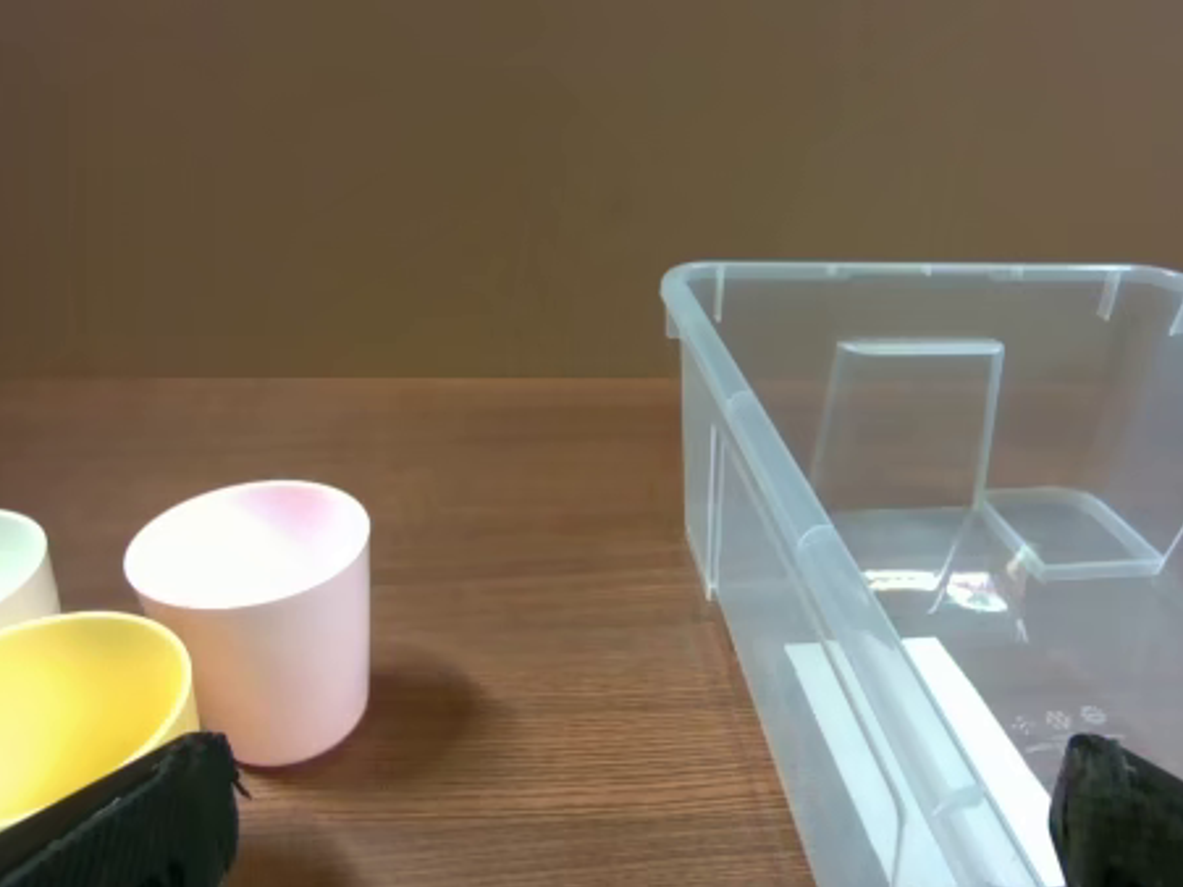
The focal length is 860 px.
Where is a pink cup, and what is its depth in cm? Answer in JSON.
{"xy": [247, 560], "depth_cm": 32.0}
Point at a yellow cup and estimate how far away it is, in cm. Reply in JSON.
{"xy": [22, 717], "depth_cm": 24.6}
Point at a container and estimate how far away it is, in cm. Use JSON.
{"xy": [1082, 507], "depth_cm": 48.4}
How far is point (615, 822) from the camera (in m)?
0.294
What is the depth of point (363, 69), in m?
0.503
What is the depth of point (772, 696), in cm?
30.8
